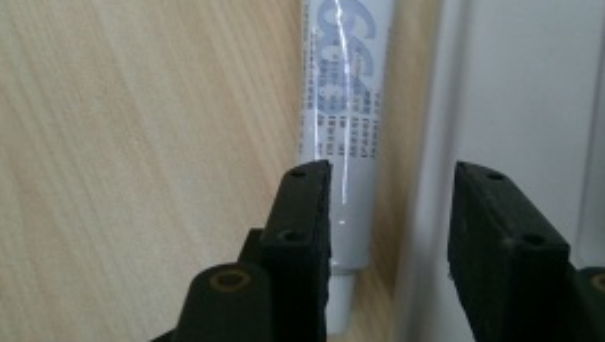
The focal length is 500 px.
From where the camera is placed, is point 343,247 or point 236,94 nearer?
point 343,247

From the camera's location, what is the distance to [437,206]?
0.135 meters

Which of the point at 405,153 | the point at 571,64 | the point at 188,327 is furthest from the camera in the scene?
the point at 405,153

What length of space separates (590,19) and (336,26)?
64 mm

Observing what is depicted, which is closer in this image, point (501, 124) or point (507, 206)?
point (507, 206)

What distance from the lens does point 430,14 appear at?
14.3 centimetres

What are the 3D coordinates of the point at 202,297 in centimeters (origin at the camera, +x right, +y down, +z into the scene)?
(-1.3, 1.7, 6.6)

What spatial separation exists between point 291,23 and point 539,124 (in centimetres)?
7.5

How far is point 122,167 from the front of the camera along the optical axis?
149mm

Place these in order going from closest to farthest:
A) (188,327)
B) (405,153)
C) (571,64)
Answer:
(188,327) → (571,64) → (405,153)

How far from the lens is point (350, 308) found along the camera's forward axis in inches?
5.20

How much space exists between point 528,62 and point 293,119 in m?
0.066

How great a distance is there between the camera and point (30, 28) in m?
0.149

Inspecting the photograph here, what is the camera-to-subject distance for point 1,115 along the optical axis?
15.0cm

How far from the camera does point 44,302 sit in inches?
5.95

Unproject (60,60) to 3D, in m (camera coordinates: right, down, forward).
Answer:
(-0.070, -0.032, 0.149)

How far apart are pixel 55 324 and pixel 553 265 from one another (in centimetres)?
13.9

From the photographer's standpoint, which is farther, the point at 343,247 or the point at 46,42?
the point at 46,42

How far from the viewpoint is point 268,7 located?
0.477 feet

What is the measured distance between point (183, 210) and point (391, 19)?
0.264ft

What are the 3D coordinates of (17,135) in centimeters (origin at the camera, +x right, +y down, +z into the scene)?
(-8.2, -1.0, 15.0)

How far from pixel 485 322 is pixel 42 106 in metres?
0.134

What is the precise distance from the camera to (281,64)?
0.146 metres
